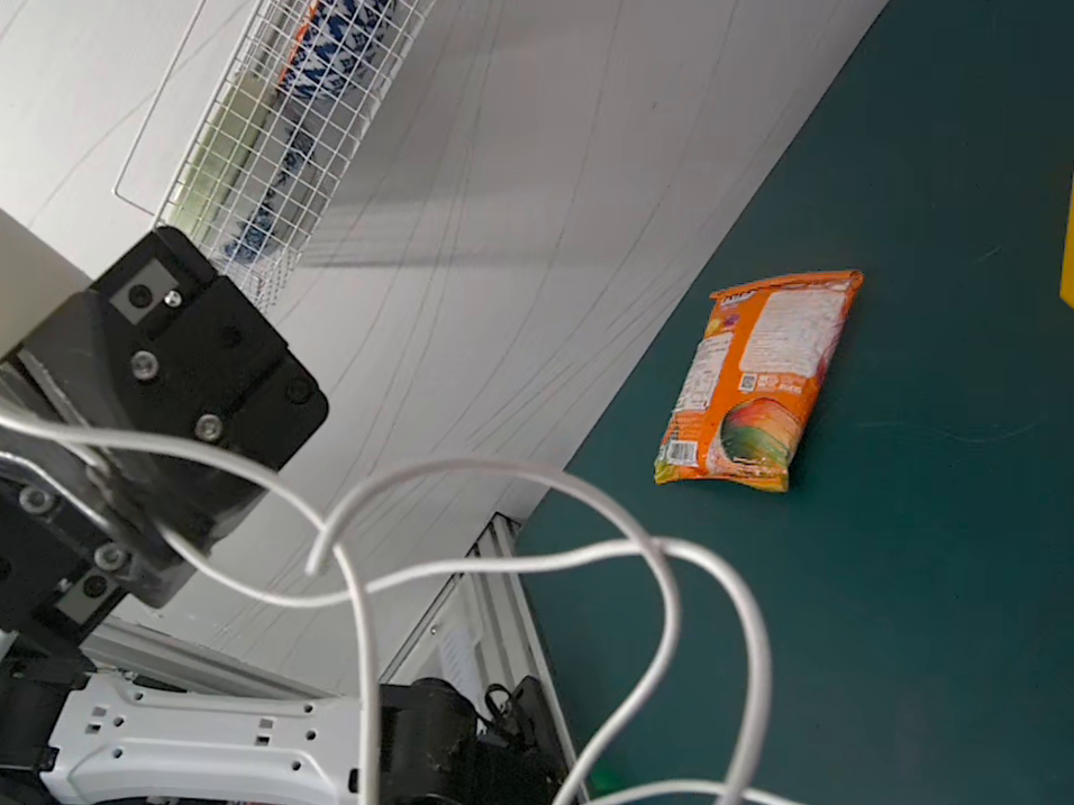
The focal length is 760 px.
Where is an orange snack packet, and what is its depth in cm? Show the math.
Position in the image: (745, 405)
Opposite edges: (718, 479), (792, 275)
Size in the image = √((792 − 718)² + (479 − 275)²) = 217 px
True size ≈ 14.9 cm
Distance = focal length × true size ÷ size in the image = 760 × 14.9 ÷ 217 = 52.2 cm
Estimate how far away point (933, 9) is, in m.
0.582
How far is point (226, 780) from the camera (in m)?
0.467
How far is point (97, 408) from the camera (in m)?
0.173
